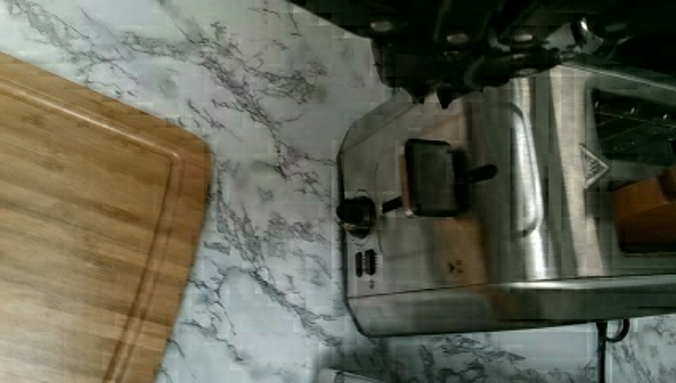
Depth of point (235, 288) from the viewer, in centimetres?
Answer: 33.6 cm.
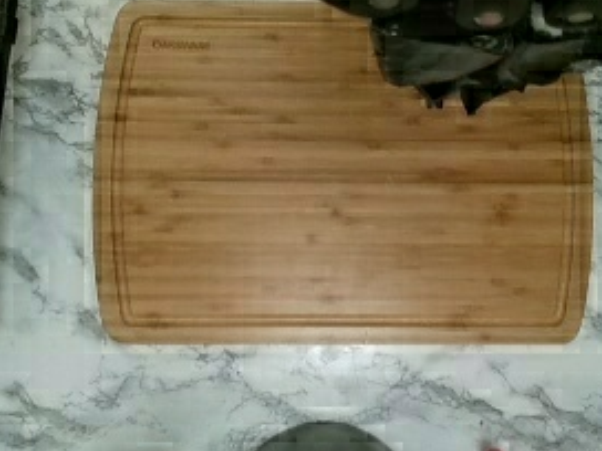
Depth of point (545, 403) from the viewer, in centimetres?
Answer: 56.9 cm.
